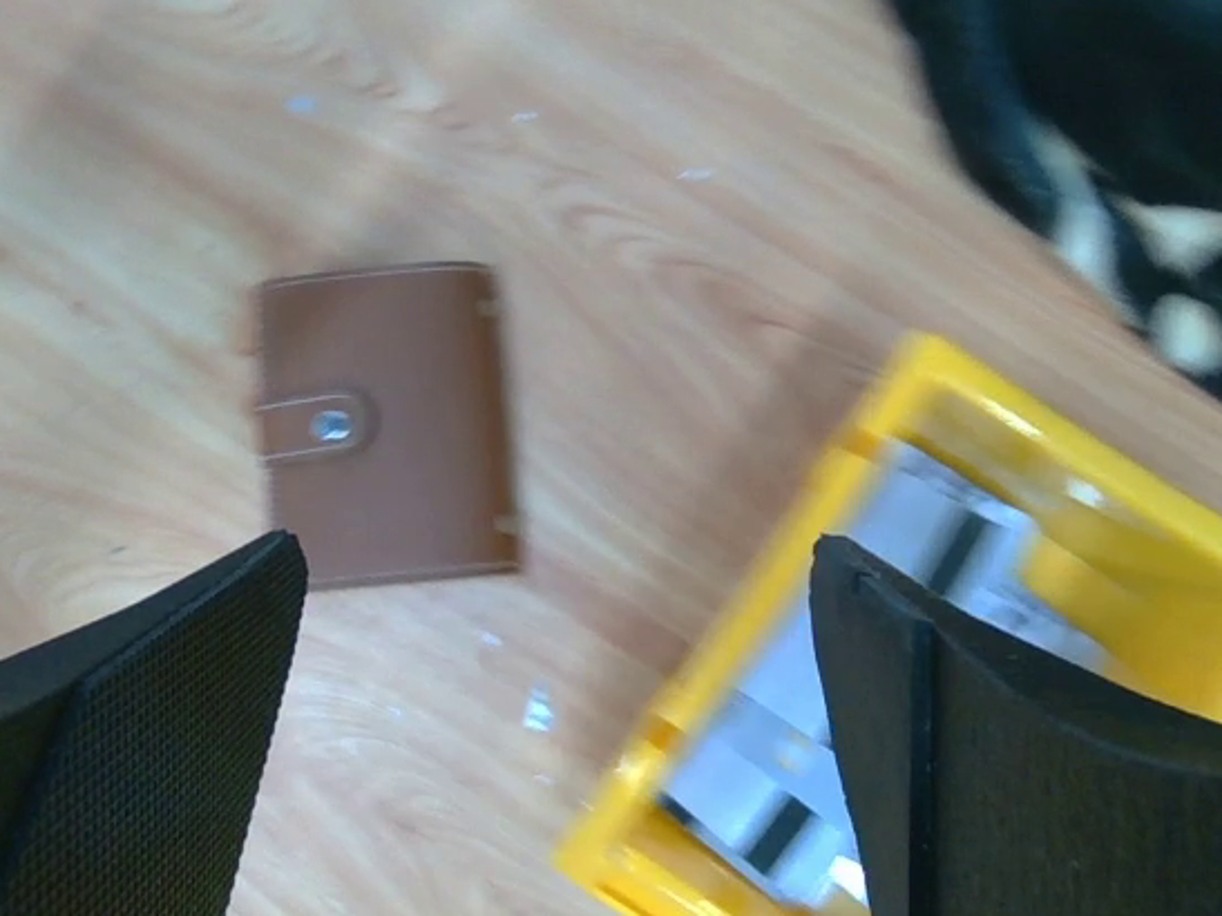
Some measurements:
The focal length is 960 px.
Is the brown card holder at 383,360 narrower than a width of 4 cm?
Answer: No
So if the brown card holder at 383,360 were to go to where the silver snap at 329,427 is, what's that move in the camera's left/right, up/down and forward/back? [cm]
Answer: Left 1.6 cm / down 2.2 cm / back 0.5 cm
